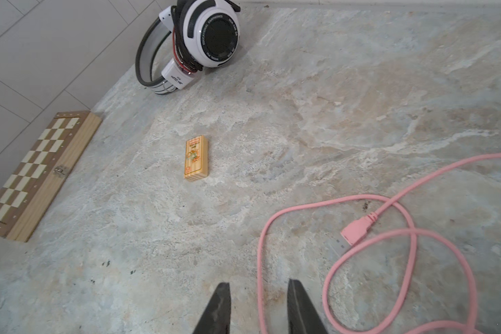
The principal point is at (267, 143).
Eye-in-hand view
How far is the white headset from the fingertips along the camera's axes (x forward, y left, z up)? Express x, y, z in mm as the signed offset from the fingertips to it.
(265, 71, 237)
